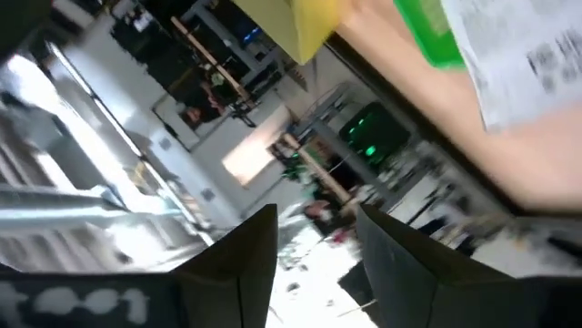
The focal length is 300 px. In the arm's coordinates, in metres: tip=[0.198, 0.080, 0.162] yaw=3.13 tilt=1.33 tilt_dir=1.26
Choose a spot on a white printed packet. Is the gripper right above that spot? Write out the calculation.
White printed packet: at (523, 50)
Where the gripper would land: (556, 15)
Gap right in the picture ≈ 0.005 m, ignoring height (the point only appears left of the landing spot because of the viewpoint)
Gap up in the picture ≈ -0.017 m
Picture right, in the arm's axes = (cos(yaw), sin(yaw)) = (cos(3.13), sin(3.13)) = (-1.000, 0.012)
Picture up, in the arm's axes = (-sin(yaw), cos(yaw)) = (-0.012, -1.000)
Move = gap right × picture right + gap up × picture up = 0.005 × (-1.000, 0.012) + (-0.017) × (-0.012, -1.000) = (-0.005, 0.017) m
New position = tip + move = (0.198, 0.080) + (-0.005, 0.017) = (0.193, 0.097) m
Distance to move = √((-0.005)² + 0.017²) = 0.018 m
Lined up (within 0.02 m)? 0.018 < 0.02, so yes
